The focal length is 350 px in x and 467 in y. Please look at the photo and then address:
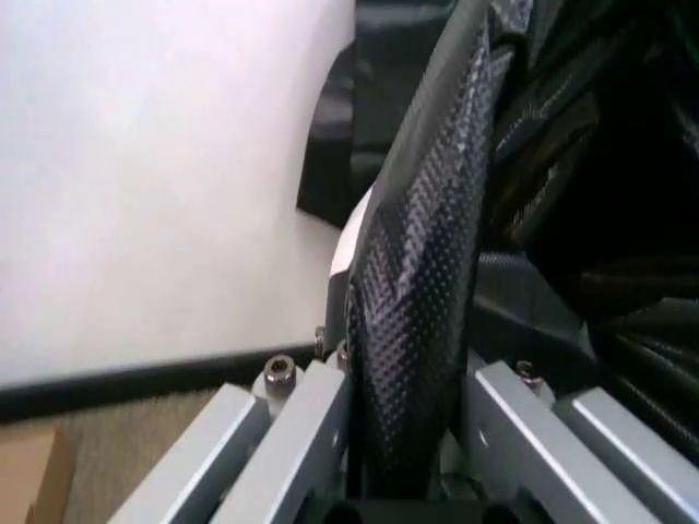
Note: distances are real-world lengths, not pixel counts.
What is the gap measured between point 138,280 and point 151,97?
177mm

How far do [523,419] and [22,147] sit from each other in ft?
1.51

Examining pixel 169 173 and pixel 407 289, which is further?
pixel 169 173

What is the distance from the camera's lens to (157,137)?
371 millimetres

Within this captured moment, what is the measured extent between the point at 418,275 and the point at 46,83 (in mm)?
409

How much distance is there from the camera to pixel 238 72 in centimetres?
36.4

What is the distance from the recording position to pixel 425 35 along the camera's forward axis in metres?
0.34

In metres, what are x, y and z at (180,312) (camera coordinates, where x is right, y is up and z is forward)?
(-0.228, -0.049, 0.475)

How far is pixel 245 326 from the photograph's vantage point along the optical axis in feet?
1.69

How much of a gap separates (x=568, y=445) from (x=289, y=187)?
1.309ft

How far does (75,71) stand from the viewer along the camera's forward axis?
327 mm

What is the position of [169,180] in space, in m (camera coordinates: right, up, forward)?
(-0.201, 0.070, 0.393)

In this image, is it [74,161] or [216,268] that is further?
[216,268]

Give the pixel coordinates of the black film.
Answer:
[421, 274]

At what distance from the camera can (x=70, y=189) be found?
37.0cm

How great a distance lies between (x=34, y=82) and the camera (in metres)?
0.32

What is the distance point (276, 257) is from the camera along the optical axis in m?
0.48

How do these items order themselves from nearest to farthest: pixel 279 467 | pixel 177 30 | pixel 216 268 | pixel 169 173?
pixel 279 467 → pixel 177 30 → pixel 169 173 → pixel 216 268
